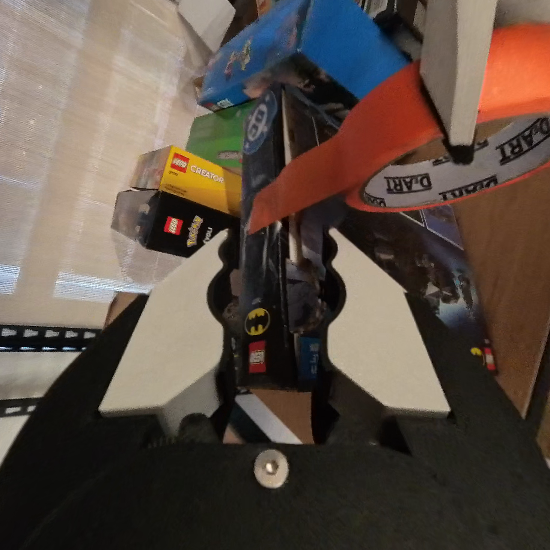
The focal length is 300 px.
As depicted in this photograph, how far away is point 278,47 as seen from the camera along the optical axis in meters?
0.289

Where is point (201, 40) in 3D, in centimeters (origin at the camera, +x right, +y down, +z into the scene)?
(-14.1, -45.2, 55.9)

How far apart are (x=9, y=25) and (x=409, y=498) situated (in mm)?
746

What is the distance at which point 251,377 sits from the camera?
0.154m

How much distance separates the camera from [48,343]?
1.855 ft

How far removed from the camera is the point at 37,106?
0.510 metres

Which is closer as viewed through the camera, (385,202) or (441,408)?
(441,408)

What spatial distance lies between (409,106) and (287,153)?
9.2cm

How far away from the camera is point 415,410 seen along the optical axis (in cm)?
6.3

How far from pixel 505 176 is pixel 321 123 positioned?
11.7 cm

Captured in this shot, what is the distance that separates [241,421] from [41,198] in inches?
22.16

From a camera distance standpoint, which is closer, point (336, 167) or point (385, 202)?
point (336, 167)

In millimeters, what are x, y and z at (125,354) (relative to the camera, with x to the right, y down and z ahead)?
(-36, 19, 76)

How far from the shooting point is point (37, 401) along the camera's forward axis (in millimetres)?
575

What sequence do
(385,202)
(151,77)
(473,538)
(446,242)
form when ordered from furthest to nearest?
(151,77) > (446,242) > (385,202) > (473,538)

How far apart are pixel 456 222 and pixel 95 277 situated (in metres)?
0.623

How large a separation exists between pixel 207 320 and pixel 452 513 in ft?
0.209

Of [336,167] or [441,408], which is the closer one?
[441,408]

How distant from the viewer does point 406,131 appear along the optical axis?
0.312 feet

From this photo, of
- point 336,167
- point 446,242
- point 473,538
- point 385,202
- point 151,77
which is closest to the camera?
point 473,538

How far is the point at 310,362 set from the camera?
0.471 feet

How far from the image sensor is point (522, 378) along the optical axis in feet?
0.904

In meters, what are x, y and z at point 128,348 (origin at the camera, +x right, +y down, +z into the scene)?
(-0.037, 0.018, 0.078)
